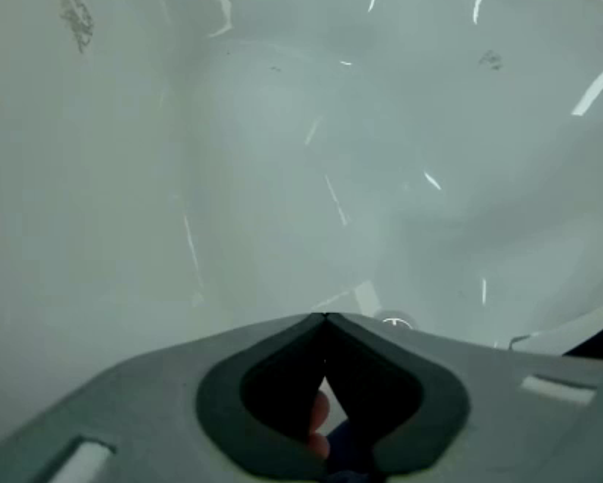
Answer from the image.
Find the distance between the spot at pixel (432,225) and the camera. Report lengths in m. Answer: 0.300 m from the camera.
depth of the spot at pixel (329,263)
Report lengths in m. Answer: The spot at pixel (329,263) sits about 0.300 m away.
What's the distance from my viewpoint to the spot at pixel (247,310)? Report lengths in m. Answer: It's 0.267 m away.
